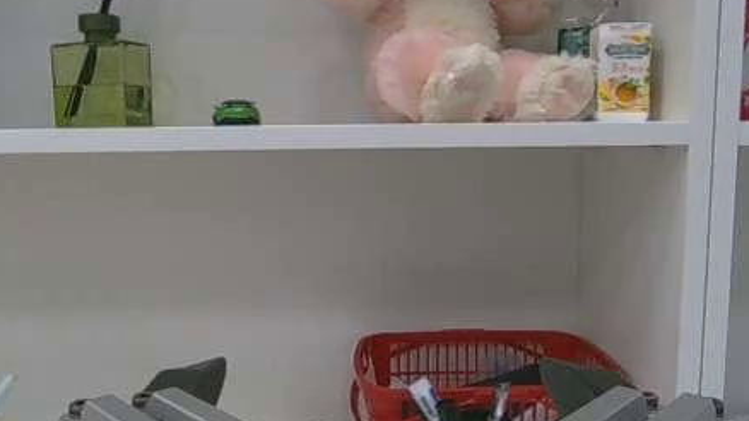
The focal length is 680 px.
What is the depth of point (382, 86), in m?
0.570
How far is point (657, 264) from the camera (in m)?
0.569
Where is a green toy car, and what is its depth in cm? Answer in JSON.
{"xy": [236, 112], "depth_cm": 58.6}
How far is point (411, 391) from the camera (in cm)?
55.1
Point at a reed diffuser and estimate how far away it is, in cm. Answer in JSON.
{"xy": [101, 67], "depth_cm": 67.8}
